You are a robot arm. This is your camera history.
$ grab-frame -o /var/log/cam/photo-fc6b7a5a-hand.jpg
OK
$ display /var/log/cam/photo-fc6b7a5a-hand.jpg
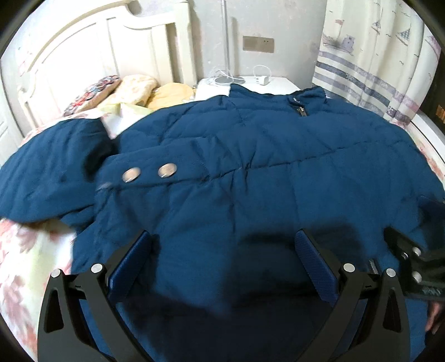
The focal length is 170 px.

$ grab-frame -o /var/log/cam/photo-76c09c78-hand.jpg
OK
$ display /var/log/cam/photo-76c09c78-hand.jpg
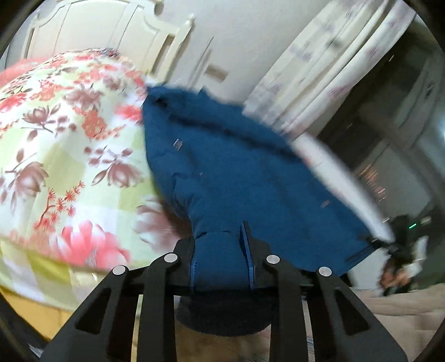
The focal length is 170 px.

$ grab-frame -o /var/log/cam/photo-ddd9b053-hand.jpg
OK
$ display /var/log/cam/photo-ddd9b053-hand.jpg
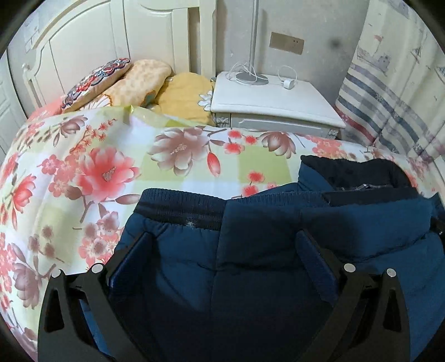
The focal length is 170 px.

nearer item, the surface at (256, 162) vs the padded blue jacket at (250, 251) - The padded blue jacket at (250, 251)
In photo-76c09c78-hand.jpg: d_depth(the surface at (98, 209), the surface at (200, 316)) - 7.3 cm
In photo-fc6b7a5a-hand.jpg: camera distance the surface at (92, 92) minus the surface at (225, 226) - 39.5 cm
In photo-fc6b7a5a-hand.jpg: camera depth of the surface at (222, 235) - 10.4 cm
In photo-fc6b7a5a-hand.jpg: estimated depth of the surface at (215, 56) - 74.1 cm
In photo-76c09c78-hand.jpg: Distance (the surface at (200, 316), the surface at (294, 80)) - 127.2 cm
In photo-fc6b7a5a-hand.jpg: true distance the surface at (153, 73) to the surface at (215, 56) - 35.2 cm
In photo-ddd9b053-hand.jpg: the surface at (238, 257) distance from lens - 9.3 cm
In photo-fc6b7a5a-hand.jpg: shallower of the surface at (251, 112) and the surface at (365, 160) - The surface at (365, 160)
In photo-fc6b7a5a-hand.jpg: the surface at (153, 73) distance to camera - 75.1 cm
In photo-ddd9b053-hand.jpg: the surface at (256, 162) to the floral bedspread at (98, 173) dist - 18.7 cm
